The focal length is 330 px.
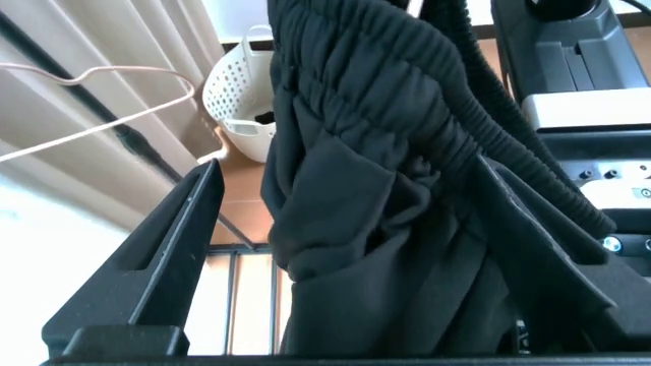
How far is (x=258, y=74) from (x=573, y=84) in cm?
123.9

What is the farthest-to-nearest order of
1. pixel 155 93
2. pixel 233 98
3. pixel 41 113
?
1. pixel 233 98
2. pixel 155 93
3. pixel 41 113

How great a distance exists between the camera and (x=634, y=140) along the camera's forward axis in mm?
387

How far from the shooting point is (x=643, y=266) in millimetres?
339

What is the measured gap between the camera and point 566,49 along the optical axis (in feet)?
1.45

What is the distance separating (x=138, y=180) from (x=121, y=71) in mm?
313

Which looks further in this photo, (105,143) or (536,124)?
(105,143)

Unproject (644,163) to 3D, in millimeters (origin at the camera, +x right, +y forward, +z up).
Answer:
(384, 386, 24)

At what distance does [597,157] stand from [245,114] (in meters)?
1.32

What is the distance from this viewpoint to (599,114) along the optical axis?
392 mm

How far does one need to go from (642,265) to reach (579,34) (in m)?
0.30

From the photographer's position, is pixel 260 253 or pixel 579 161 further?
pixel 260 253

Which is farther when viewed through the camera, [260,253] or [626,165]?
[260,253]

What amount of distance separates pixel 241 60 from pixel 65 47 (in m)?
0.72

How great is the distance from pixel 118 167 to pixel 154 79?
0.28m

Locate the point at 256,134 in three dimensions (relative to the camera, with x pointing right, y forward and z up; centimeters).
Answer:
(-23.4, 123.1, 18.2)

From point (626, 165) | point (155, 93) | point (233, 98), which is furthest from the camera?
point (233, 98)

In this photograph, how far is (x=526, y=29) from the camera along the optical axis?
461 millimetres

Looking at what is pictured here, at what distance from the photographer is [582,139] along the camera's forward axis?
399 millimetres

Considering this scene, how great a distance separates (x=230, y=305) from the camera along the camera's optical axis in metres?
1.27

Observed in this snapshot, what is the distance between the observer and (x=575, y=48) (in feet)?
1.45

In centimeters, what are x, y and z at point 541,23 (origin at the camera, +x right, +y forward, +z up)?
(30.9, 45.5, 22.2)

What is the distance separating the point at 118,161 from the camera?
2.972 feet
